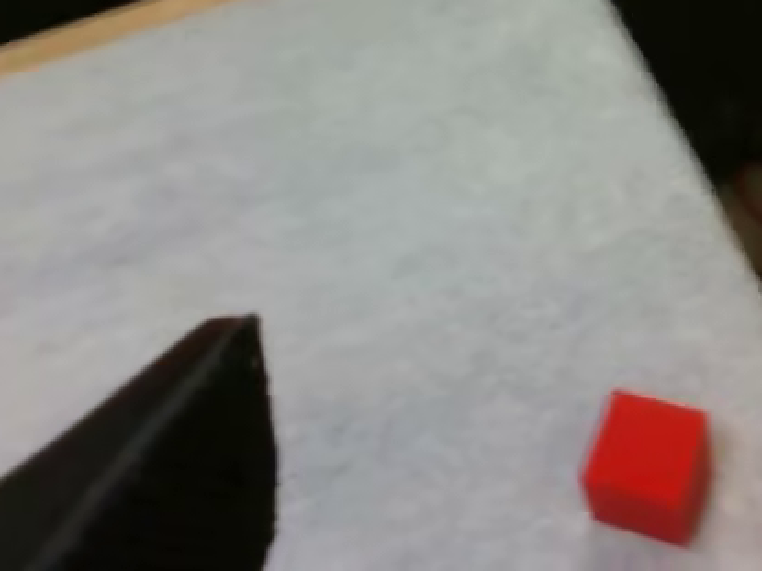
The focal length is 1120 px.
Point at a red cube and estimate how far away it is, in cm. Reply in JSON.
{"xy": [647, 465], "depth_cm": 41.5}
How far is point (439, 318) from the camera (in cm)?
52.5
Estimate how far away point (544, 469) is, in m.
0.46
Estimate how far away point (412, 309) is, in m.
0.53
